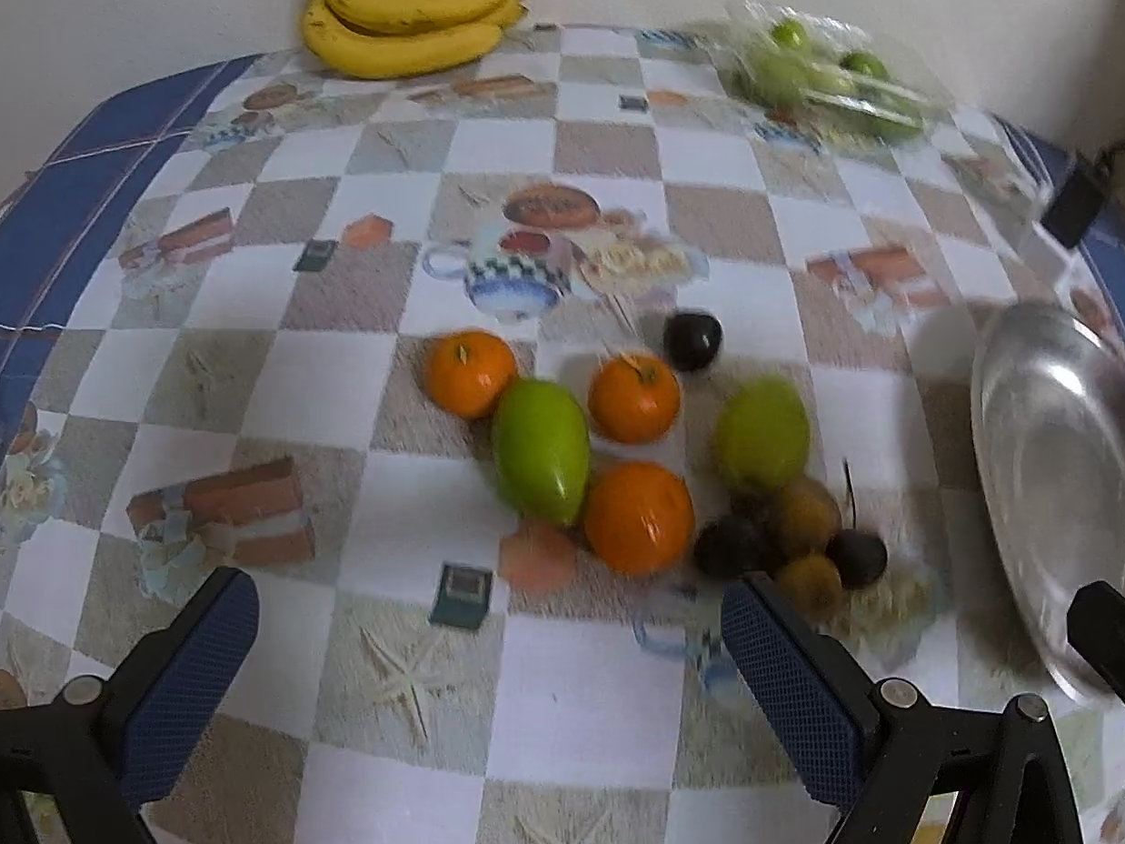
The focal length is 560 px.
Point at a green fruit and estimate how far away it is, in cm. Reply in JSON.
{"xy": [538, 434], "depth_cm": 19.2}
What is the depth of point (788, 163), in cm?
30.3
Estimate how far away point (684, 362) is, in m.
0.228
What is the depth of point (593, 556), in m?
0.200
